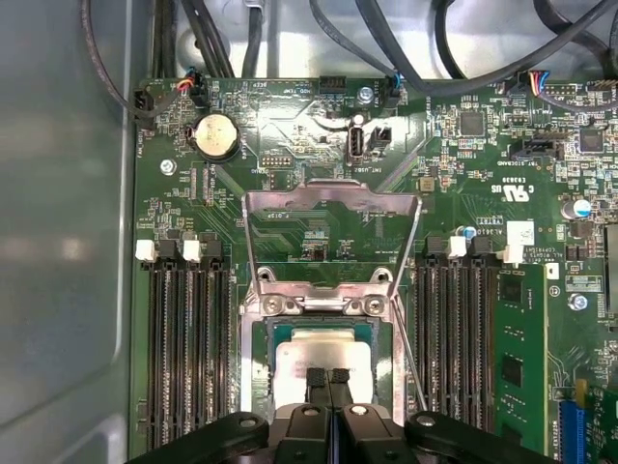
- In this picture, how far from the camera is the cpu cover at [333, 199]?
a: 6 centimetres
b: 8 centimetres
c: 12 centimetres
d: 17 centimetres
- d
- Need the farther of the pale silvery cpu at [323, 349] and the point at [505, 50] from the camera.
a: the pale silvery cpu at [323, 349]
b: the point at [505, 50]
- b
- Quick sanity check: the point at [257, 277] more than 10 centimetres out from the camera?
a: Yes
b: No
- a
- How far away does the point at [308, 80] sit from the point where this was shot?
a: 4 centimetres
b: 2 centimetres
c: 9 centimetres
d: 19 centimetres
- d
- The pale silvery cpu at [323, 349] is how far from the cpu cover at [333, 199]?
a: 7 centimetres
b: 4 centimetres
c: 11 centimetres
- a
